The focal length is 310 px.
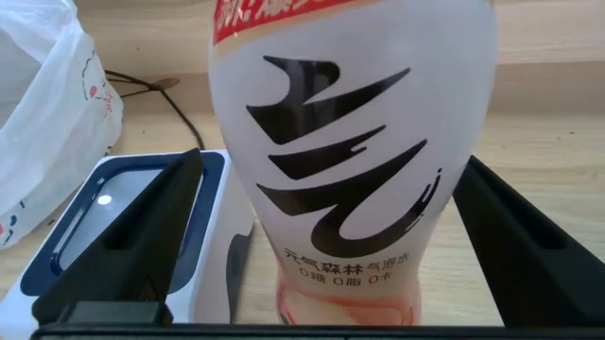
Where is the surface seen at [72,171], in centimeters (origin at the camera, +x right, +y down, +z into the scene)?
(-20.3, 0.1, 27.2)

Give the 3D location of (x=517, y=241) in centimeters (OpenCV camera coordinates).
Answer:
(5.7, 1.9, 8.1)

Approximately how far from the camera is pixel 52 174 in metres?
0.255

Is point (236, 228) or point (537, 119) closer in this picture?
point (236, 228)

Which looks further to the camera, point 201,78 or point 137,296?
point 201,78

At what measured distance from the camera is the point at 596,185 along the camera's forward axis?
0.768 ft

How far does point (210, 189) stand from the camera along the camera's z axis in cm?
17.8

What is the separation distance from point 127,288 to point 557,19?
0.467 m

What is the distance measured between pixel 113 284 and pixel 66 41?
26.9cm

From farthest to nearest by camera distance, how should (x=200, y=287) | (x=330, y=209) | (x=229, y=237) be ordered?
(x=229, y=237) → (x=200, y=287) → (x=330, y=209)

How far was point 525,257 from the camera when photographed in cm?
7.8

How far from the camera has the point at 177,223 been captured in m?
0.097

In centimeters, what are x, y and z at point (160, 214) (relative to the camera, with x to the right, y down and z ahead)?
(-4.0, 1.3, 8.8)

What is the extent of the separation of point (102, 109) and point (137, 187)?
17.5 cm

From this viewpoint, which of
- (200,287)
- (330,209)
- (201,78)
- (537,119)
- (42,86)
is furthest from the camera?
(201,78)

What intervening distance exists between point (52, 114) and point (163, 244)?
0.230m

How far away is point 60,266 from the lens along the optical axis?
15.4 centimetres

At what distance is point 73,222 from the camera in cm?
17.2

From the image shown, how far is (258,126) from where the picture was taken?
6.4 centimetres

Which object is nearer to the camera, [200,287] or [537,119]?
[200,287]

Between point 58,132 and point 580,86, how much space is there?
50.6cm

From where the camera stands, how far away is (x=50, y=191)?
0.848 ft

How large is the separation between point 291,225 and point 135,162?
163 mm
